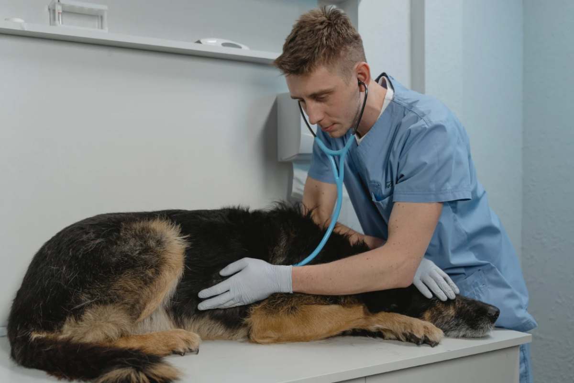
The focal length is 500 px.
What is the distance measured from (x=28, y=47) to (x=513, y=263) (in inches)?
67.8

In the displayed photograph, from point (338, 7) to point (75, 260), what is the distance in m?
1.55

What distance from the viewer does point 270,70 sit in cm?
205

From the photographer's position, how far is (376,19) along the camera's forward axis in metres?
2.17

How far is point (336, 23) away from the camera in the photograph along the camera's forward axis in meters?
1.39

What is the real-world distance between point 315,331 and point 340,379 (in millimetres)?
261

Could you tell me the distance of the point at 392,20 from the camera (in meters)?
2.21

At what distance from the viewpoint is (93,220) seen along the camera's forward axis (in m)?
1.34

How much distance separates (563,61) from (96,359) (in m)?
2.37

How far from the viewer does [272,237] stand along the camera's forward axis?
1.51 m

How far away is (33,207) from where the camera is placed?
5.37 feet

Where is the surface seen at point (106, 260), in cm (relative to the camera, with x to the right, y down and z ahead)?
(-45, 17, 125)

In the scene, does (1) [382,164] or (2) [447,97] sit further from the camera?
(2) [447,97]

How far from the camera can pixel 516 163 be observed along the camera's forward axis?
102 inches

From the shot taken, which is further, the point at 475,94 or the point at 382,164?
the point at 475,94

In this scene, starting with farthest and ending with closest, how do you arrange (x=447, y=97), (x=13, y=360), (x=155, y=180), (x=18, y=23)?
(x=447, y=97)
(x=155, y=180)
(x=18, y=23)
(x=13, y=360)

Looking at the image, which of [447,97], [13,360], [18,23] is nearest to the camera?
[13,360]

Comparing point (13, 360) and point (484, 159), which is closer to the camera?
point (13, 360)

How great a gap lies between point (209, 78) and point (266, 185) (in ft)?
1.58

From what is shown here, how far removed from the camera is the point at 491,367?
133cm

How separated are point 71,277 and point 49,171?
1.94 feet

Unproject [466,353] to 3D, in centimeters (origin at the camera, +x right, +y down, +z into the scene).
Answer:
(45, 41, 127)

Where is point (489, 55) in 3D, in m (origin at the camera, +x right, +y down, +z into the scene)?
(1.00, -0.67, 2.50)
